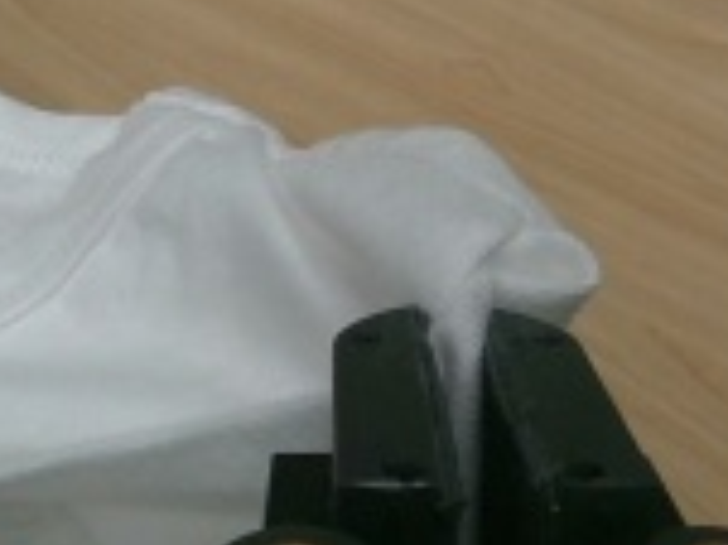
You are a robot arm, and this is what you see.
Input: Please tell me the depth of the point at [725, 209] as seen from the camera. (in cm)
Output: 31.1 centimetres
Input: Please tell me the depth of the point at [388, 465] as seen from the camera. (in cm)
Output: 7.8 centimetres
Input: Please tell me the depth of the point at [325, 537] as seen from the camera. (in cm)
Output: 7.2 centimetres
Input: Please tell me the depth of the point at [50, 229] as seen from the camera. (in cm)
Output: 16.0 centimetres
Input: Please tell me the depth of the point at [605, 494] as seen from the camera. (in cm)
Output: 7.4 centimetres
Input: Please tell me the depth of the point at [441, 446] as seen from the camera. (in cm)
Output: 8.2 centimetres
